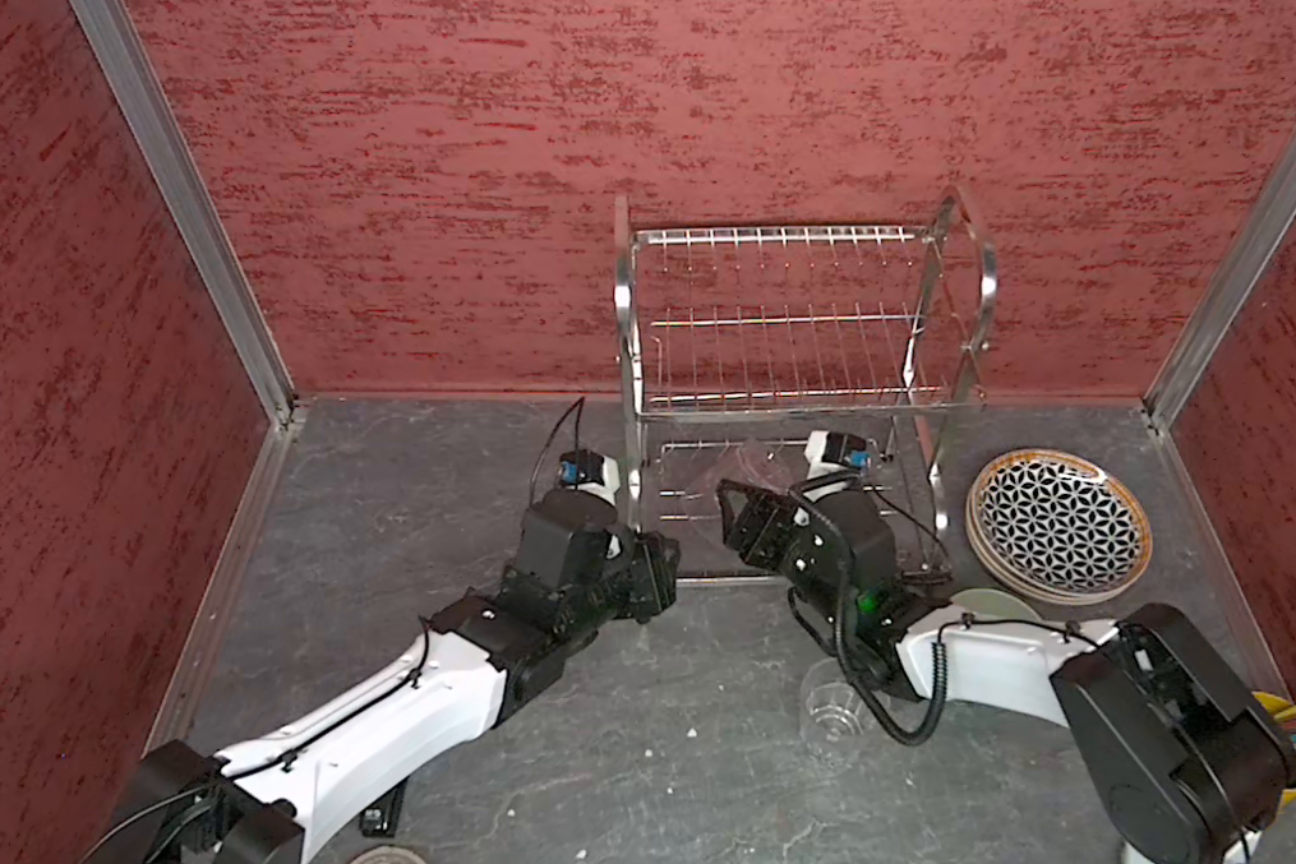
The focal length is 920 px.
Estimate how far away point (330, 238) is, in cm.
107.3
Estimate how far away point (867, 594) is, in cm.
74.7
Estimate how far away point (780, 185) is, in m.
1.01
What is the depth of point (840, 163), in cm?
99.4
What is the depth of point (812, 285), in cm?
112.9
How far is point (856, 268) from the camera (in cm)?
112.2
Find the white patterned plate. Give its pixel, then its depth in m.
(1033, 516), 1.090 m
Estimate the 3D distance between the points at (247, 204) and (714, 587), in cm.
68.4
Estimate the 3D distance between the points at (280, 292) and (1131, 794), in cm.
105.8
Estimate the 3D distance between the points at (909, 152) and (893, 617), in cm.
51.9
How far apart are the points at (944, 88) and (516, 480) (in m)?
0.65
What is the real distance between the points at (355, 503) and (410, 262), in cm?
29.7
